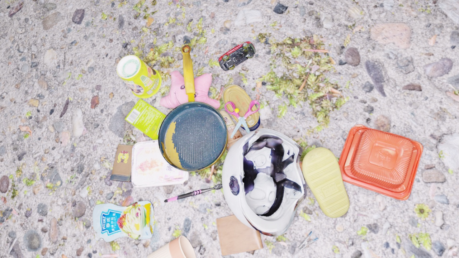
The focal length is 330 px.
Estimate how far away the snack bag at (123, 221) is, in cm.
96.1
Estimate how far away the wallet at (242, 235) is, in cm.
88.9
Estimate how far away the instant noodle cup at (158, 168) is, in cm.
97.1
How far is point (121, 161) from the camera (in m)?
0.996
